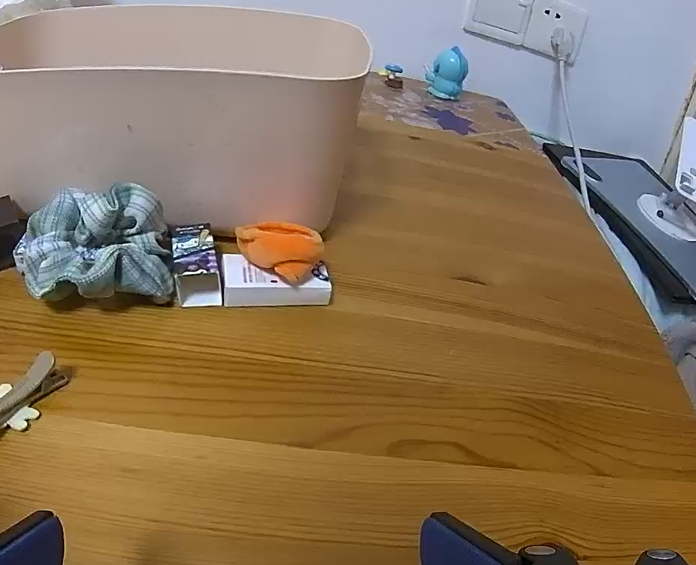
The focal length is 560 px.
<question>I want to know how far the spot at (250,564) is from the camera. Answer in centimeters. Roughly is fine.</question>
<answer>19 cm</answer>
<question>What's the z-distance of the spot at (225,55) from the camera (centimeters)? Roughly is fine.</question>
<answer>45 cm</answer>
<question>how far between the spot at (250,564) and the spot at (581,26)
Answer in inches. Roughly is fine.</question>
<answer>31 in</answer>
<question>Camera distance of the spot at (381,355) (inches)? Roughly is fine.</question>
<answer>12 in</answer>
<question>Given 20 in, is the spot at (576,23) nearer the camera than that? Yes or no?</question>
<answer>no</answer>
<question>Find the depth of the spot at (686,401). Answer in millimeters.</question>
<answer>324 mm</answer>
